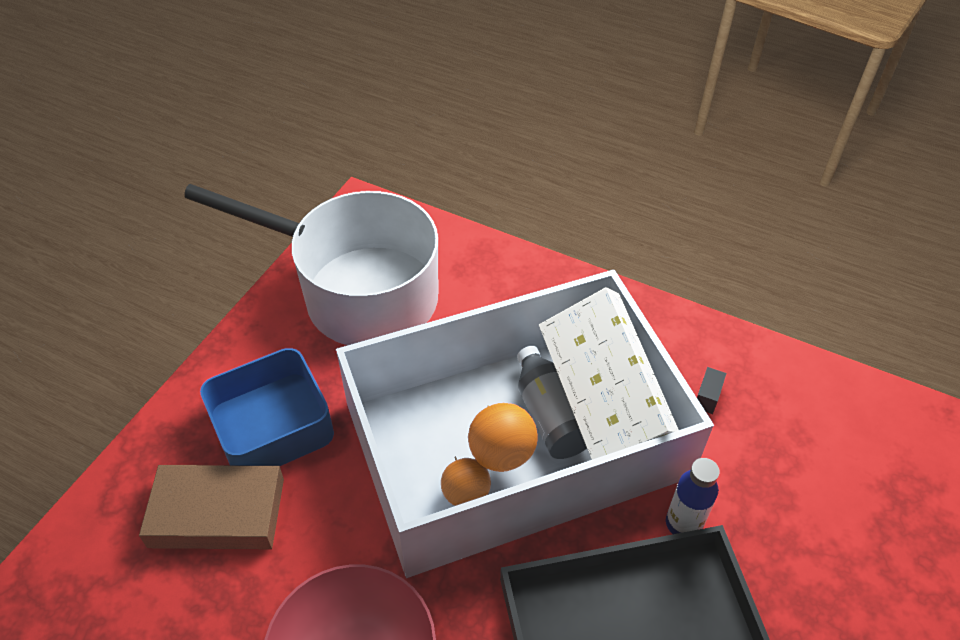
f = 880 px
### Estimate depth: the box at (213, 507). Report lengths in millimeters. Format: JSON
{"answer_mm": 1041}

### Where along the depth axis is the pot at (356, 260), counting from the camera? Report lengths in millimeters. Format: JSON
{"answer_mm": 1337}

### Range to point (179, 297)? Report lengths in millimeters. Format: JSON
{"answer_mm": 2149}

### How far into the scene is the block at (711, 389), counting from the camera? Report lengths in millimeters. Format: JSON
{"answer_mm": 1157}

